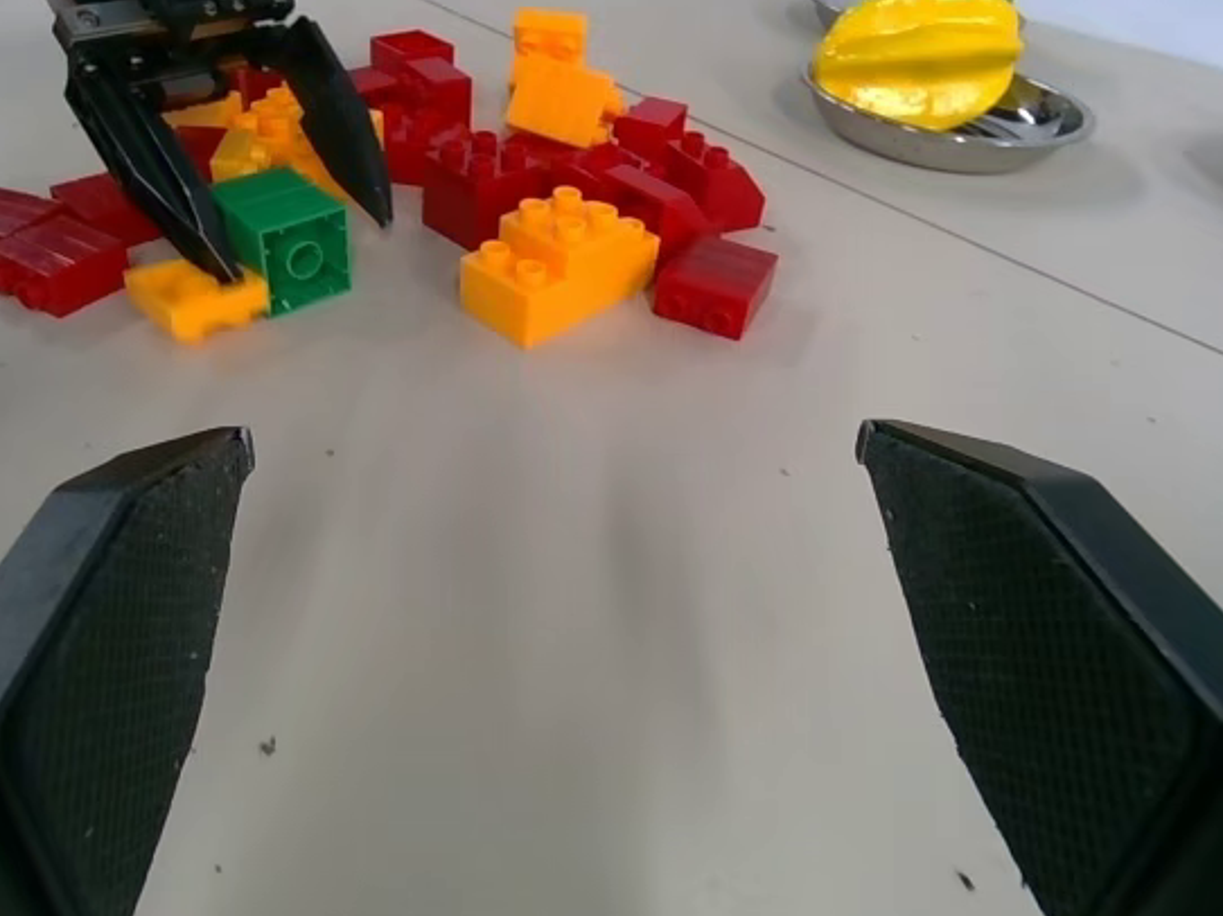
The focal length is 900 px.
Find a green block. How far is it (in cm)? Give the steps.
Pixel: (285, 224)
Edges: (268, 172), (315, 302)
Size in pixels = √((315 - 268)² + (302 - 172)²) = 138 px
Actual size ≈ 4.4 cm
Distance = focal length · actual size / size in pixels = 900 · 4.4 / 138 = 28.7 cm
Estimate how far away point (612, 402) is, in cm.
25.8
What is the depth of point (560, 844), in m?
0.155
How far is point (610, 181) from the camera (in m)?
0.308
